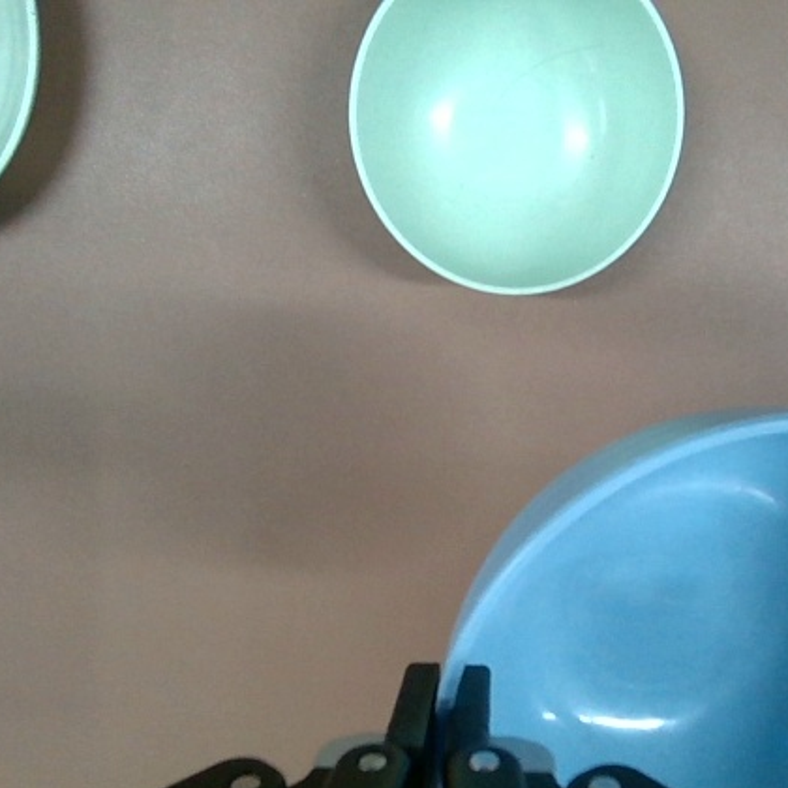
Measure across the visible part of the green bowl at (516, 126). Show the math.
Actual size ~ 13.3 cm
Edges: (353, 147), (680, 147)
Size in pixels = 680 - 353 = 327 px
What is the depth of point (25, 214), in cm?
33.6
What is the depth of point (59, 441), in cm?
37.1
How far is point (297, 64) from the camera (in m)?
0.326
